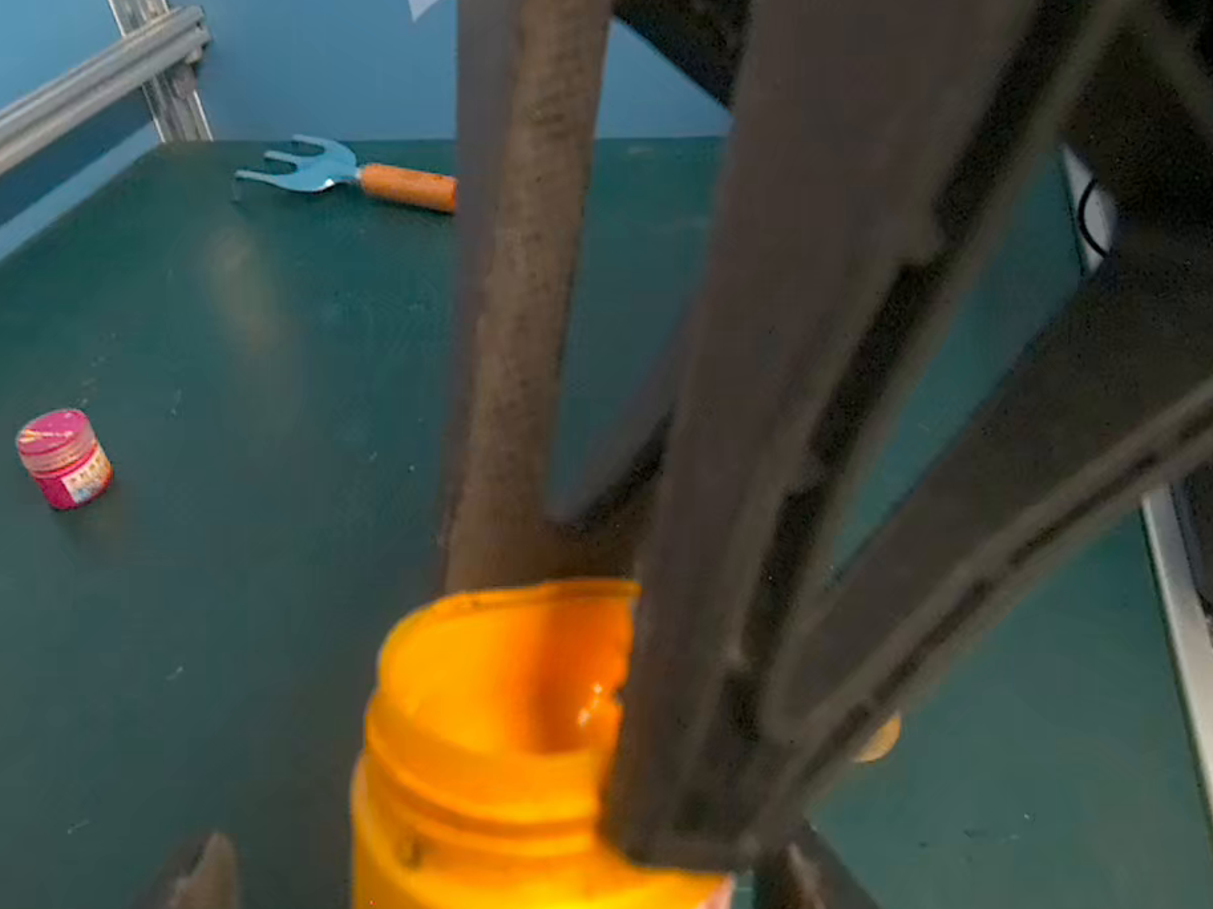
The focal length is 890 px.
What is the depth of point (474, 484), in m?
0.091
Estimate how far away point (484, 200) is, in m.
0.085
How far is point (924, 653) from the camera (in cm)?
7.6
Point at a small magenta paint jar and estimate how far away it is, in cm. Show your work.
Location: (65, 461)
Endpoints: (41, 414), (85, 502)
Span in the image = √((85 − 41)² + (502 − 414)²) = 98 px
Real span ≈ 4.3 cm
Depth = focal length × real span ÷ span in the image = 890 × 4.3 ÷ 98 = 39.1 cm
